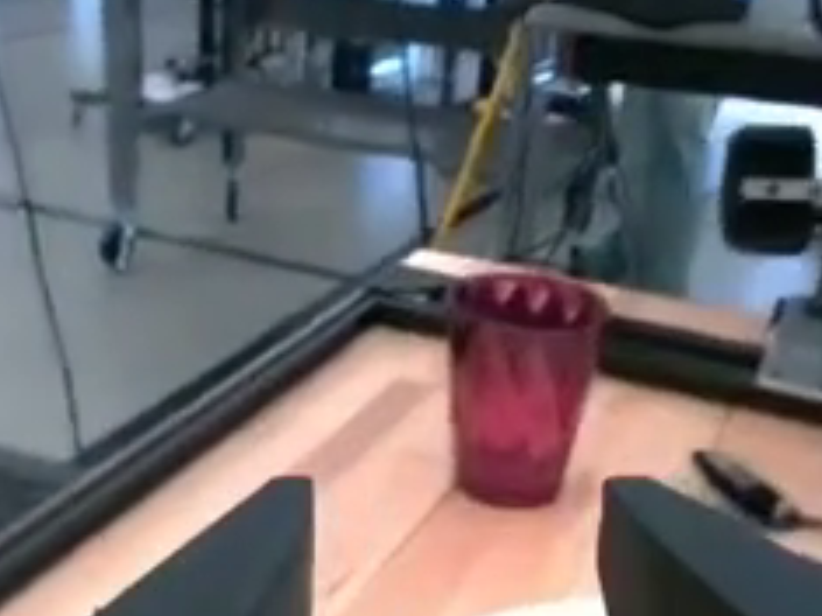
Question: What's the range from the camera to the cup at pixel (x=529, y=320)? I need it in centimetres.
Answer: Approx. 65.4 cm

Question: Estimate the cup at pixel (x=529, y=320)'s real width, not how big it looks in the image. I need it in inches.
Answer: Approx. 2.8 in

